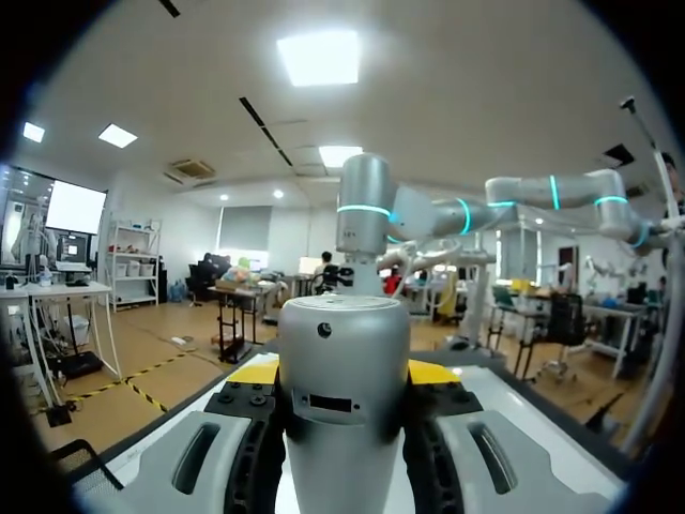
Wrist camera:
Checking the point at (451, 233) against the point at (192, 217), the farther from the camera turns out to be the point at (192, 217).
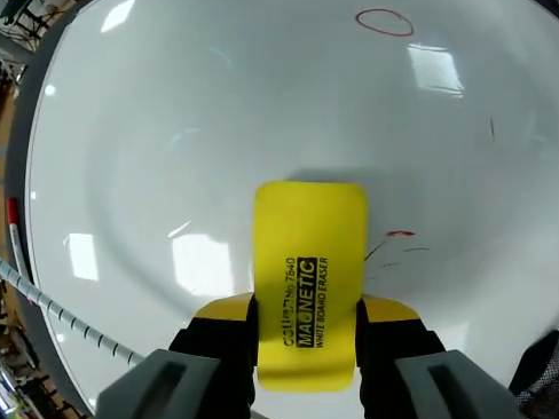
Checking the point at (293, 361) against the point at (472, 62), the farther from the camera turns out to be the point at (472, 62).
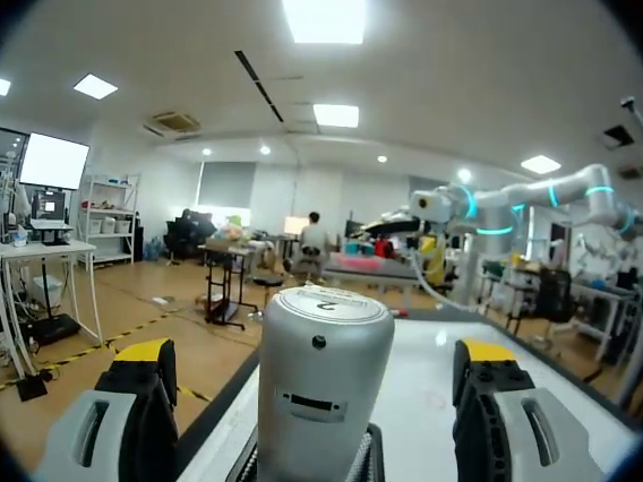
Checking the point at (225, 379) against the point at (250, 330), the farther from the camera turns out to be the point at (250, 330).
